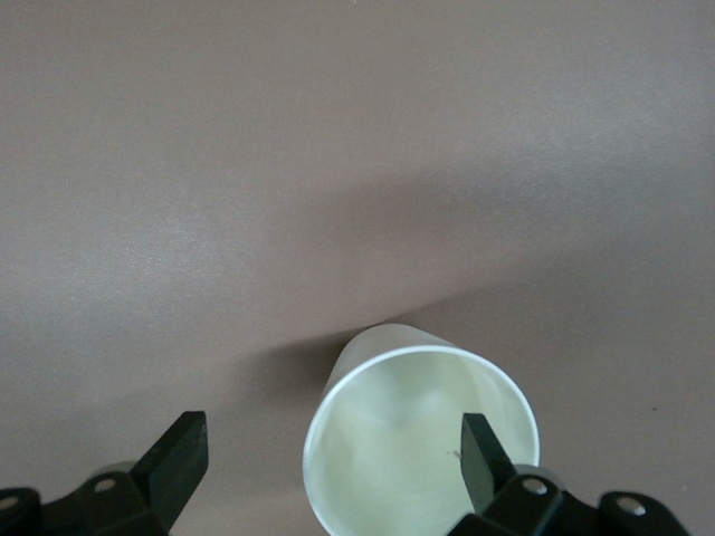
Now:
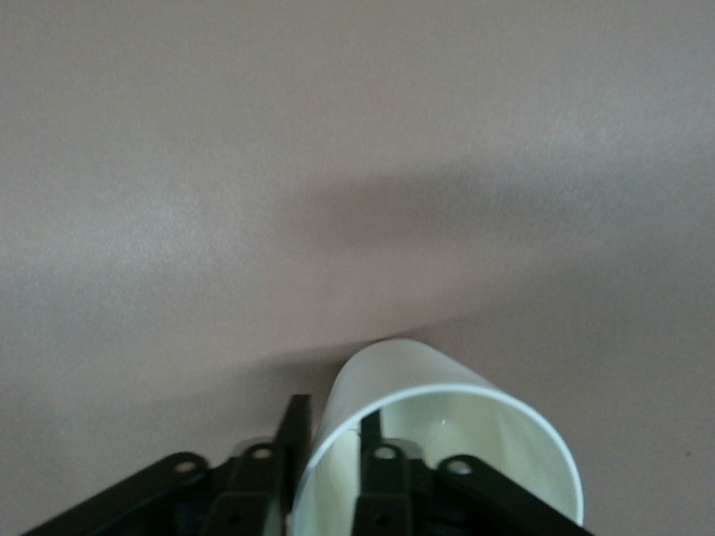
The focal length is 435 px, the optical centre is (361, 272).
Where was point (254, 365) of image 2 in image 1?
[264, 356]
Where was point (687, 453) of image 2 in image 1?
[653, 408]
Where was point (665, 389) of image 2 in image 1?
[628, 352]
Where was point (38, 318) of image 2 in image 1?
[76, 328]
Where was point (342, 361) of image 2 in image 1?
[342, 346]
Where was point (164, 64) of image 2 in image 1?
[171, 102]
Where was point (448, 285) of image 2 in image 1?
[428, 274]
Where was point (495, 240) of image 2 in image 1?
[466, 232]
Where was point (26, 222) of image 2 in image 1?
[61, 246]
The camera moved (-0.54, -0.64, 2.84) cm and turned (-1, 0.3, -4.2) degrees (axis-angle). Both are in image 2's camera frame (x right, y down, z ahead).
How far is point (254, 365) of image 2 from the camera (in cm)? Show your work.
Match in image 1: (264, 356)
Lens distortion: small
With the camera's turn undone = (264, 356) rotated by (1, -0.3, 4.2) degrees = (256, 341)
Parallax in y = 341 − 365 = -24 px
Pixels from centre = 341 − 272 = 69 px
Depth = (focal length × move down − pixels from centre × move ahead) / parallax = (435 × (-0.64) − 69 × 2.84) / (-24) = (-278.4 − 195.96) / (-24) = -474.36 / (-24) = 19.8 cm
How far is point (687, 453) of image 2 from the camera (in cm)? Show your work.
Match in image 1: (653, 408)
Lens distortion: small
With the camera's turn undone = (653, 408) rotated by (1, -0.3, 4.2) degrees = (638, 420)
Parallax in x = 638 − 687 = -49 px
Pixels from centre = 638 − 361 = 277 px
Depth = (focal length × move right − pixels from centre × move ahead) / parallax = (435 × (-0.54) − 277 × 2.84) / (-49) = (-234.9 − 786.68) / (-49) = -1021.58 / (-49) = 20.8 cm
